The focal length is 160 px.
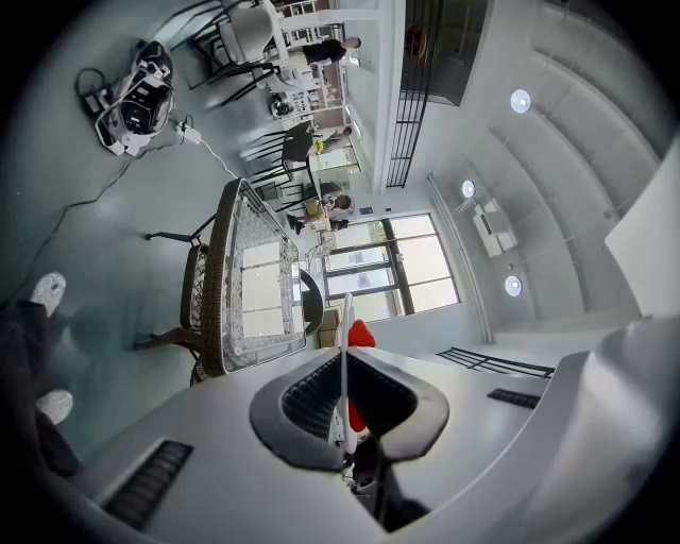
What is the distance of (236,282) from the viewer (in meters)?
0.395

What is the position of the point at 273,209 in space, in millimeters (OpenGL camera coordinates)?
(-960, 850, -2094)

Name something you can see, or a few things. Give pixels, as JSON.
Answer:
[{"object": "strawberry", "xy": [361, 335]}]

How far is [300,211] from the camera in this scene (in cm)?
287.7

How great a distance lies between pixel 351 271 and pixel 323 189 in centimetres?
288.4

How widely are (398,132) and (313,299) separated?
15.479ft

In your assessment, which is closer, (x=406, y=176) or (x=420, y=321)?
(x=420, y=321)

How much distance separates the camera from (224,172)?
1078mm

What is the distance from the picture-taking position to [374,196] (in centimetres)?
526.8

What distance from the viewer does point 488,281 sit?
12.725 feet

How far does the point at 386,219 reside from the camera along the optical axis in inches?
207.79

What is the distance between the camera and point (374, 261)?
16.082 ft

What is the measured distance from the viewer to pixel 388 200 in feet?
17.066

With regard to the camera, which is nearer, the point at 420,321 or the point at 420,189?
the point at 420,321

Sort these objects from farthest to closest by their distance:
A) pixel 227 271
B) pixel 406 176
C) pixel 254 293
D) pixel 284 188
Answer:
pixel 406 176, pixel 284 188, pixel 254 293, pixel 227 271

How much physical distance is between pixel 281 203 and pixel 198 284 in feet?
7.260

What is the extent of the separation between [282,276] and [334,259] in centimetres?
431.0

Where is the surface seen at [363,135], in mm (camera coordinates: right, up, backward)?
(753, 4524, -4440)
